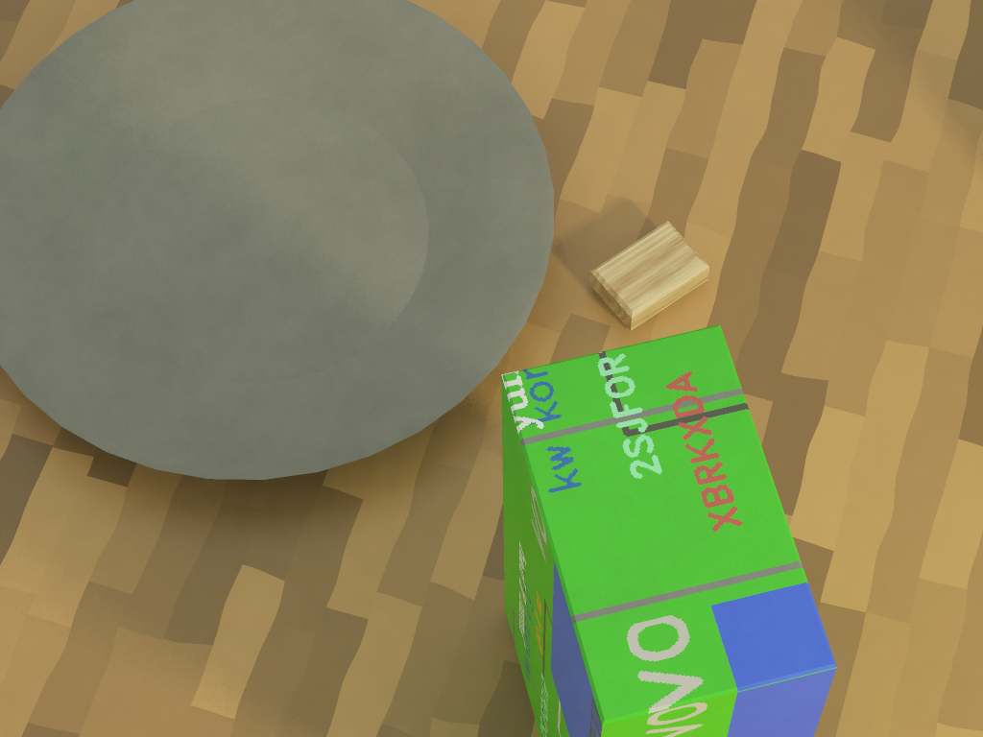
Give me a length estimate for the block @ [649, 275]. In inches, please. Answer: Approx. 1.4 in
In the real world, how wide is the block @ [649, 275] (inches)? Answer: Approx. 1.0 in
Which is further into the scene, the box @ [653, 552] or the block @ [649, 275]? Answer: The block
Looking at this photo, what's the depth of the plate @ [265, 230] (inches)? Answer: Approx. 32.5 in
